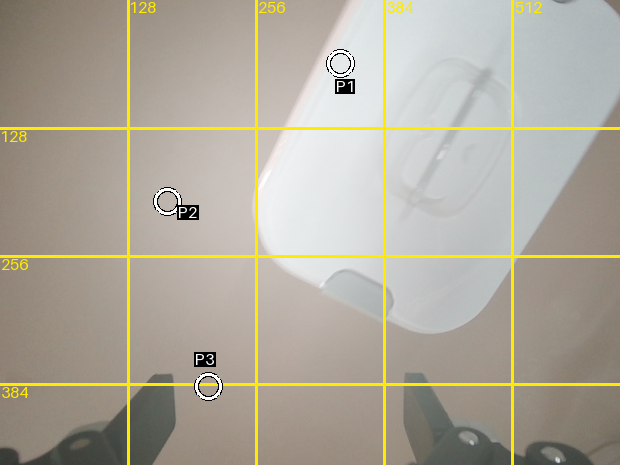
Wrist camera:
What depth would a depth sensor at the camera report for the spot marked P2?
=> 42.2 cm
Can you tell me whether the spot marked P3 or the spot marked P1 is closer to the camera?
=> the spot marked P1
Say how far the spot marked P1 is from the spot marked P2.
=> 23.9 cm
